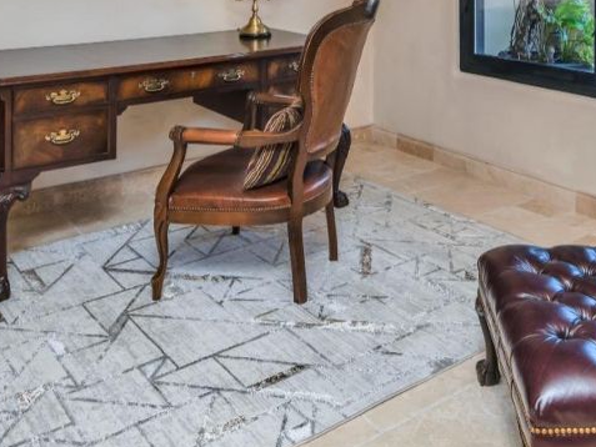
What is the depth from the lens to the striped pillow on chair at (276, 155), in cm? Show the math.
Opposite edges: (298, 101), (259, 187)
True size across the view ~ 33.7 cm
Apparent size = sqrt((298 - 259)**2 + (187 - 101)**2) = 94 px
Focal length ~ 810 px
Distance from the camera = focal length * true size / apparent size = 810 * 33.7 / 94 = 290.4 cm
